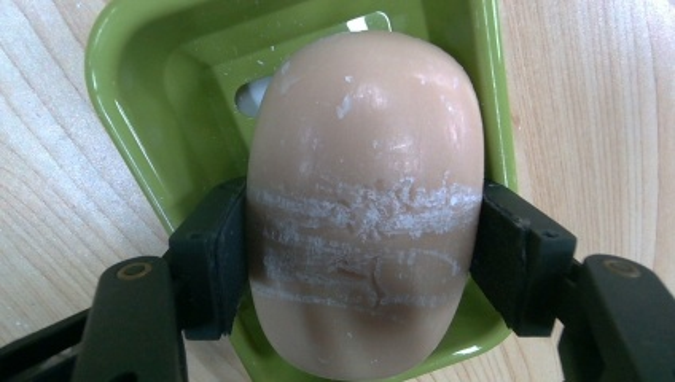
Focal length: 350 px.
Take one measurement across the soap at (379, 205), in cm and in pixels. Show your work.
Physical span: about 5.5 cm
Endpoints: (247, 205), (479, 205)
Span in pixels = 479 - 247 = 232 px
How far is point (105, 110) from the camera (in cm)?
6.9
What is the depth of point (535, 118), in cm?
12.7
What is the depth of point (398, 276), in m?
0.077
